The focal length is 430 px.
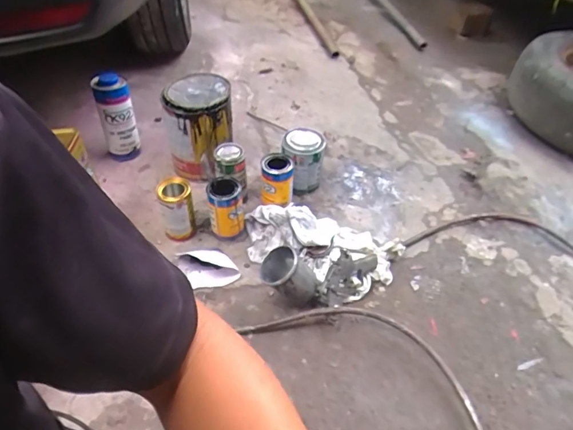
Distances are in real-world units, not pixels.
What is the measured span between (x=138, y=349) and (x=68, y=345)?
0.039 m

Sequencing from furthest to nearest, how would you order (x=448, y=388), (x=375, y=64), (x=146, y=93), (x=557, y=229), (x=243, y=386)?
(x=375, y=64) → (x=146, y=93) → (x=557, y=229) → (x=448, y=388) → (x=243, y=386)

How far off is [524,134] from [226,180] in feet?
3.053

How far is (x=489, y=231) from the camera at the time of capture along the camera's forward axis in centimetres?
98.3

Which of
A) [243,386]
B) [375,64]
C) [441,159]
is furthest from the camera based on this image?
[375,64]

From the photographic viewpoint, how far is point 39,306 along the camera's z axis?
0.682ft

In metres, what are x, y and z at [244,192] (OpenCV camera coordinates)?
(-0.100, -0.054, 1.030)

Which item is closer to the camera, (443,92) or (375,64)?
(443,92)

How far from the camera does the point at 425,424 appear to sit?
0.720 metres

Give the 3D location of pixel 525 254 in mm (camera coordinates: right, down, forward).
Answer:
(525, 87, 950)

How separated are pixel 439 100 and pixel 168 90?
0.884 m

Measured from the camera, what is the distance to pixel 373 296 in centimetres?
86.7

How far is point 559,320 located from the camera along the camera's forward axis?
842 mm

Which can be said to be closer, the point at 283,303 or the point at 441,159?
the point at 283,303

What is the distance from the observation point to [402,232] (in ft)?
3.219

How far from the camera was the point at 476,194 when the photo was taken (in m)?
1.062

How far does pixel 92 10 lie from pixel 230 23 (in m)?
1.112

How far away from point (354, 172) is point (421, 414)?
0.600 metres

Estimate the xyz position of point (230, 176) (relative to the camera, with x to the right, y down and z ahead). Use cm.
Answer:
(-12.3, -8.5, 95.1)

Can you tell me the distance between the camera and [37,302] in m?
0.207

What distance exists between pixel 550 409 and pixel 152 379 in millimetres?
750

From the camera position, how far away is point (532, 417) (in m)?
0.734

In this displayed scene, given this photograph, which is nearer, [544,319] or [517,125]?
[544,319]
